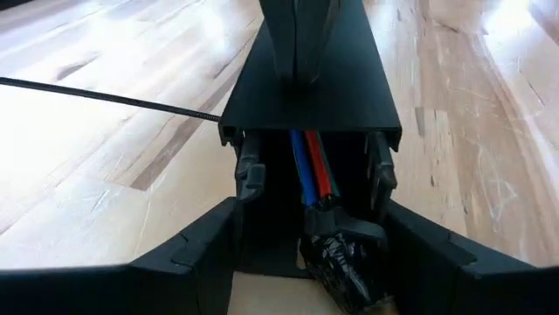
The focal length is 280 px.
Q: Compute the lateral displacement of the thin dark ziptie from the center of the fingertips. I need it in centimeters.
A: 19.8 to the left
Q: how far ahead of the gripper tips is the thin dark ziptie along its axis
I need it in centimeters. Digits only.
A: 11.6
